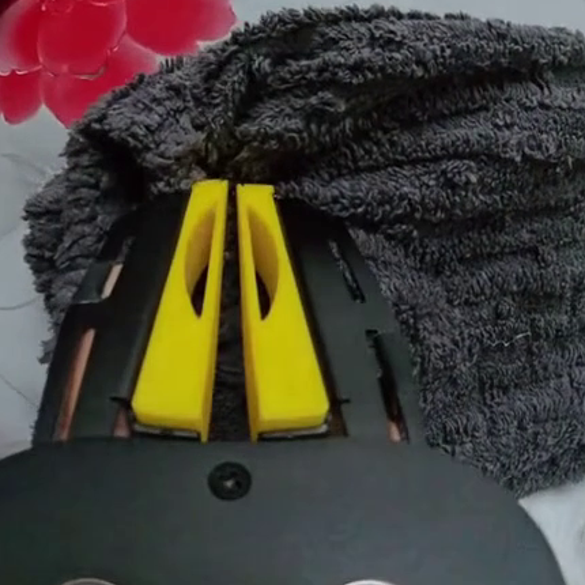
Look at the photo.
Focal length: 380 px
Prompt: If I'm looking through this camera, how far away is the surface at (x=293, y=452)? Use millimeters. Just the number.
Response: 60

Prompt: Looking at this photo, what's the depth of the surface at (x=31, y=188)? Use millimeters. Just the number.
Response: 199

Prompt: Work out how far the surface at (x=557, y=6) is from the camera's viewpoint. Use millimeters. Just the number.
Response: 185

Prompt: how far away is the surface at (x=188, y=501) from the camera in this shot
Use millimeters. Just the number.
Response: 53

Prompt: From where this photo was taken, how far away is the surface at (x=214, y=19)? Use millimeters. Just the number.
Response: 180

